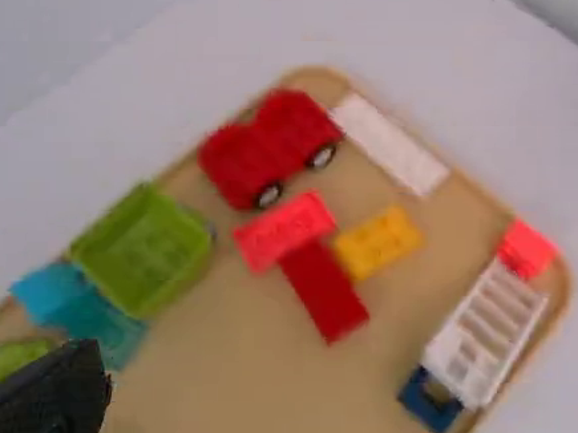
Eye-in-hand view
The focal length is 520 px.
Estimate the camera's range to the red toy vehicle. Answer in a sentence.
That's 36.9 centimetres.
Tell me the width of the loose yellow brick in the real world. Tell me briefly.
Approximately 3.4 centimetres.
How long is the loose yellow brick, as best you can tell? Tell me briefly.
5.4 centimetres.
